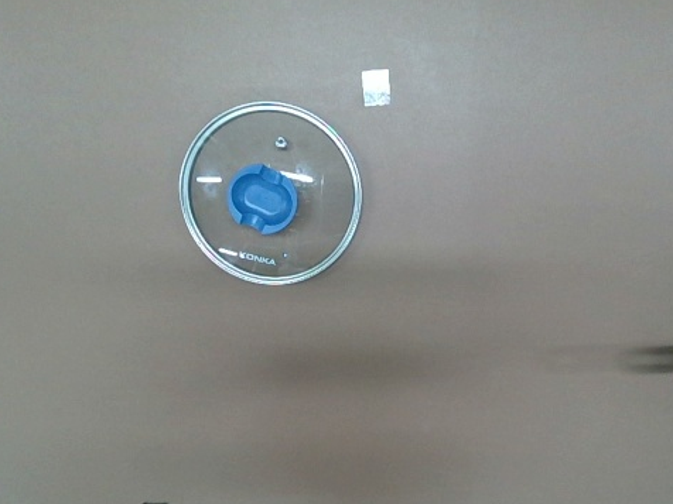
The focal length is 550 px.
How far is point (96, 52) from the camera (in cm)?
48.9
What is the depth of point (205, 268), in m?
0.55
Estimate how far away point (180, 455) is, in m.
0.60
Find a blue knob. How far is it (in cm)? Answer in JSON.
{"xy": [262, 198], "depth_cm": 48.0}
